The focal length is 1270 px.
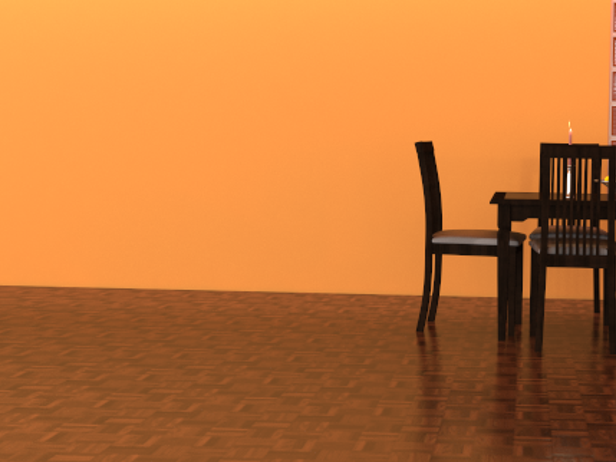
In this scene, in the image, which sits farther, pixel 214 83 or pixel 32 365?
pixel 214 83

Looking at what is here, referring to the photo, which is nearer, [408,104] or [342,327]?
[342,327]

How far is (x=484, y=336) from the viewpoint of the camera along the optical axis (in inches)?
206

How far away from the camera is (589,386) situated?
4178mm

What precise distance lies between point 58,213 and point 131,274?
0.50m

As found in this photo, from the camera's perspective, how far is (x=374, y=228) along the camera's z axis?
21.6 feet

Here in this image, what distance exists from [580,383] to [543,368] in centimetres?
30

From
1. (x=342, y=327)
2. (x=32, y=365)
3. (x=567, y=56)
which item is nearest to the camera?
(x=32, y=365)

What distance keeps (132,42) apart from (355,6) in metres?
1.17

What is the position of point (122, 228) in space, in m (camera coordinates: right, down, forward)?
(-0.95, -0.02, 6.80)

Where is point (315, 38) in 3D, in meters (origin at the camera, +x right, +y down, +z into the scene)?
(0.04, -0.99, 6.56)

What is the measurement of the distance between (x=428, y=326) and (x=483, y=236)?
0.50 metres

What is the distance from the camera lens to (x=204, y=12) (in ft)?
21.8

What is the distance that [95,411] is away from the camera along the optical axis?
387 centimetres

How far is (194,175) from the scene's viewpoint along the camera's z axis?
6.71 m

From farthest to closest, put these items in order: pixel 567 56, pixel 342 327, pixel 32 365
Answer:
1. pixel 567 56
2. pixel 342 327
3. pixel 32 365

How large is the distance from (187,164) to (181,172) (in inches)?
2.1

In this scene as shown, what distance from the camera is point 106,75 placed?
22.2ft

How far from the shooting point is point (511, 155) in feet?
21.1

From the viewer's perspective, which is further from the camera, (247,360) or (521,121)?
(521,121)

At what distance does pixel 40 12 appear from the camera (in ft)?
22.3

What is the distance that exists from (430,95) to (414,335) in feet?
5.44

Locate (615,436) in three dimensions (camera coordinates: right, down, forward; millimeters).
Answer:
(848, 572, 3482)
